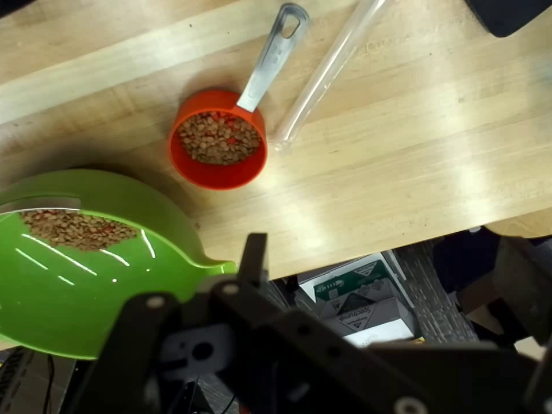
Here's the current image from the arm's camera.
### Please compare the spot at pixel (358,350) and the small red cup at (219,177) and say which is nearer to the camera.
The spot at pixel (358,350) is closer.

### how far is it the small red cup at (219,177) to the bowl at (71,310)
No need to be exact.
About 193 millimetres.

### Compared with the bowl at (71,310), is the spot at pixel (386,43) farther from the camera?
No.

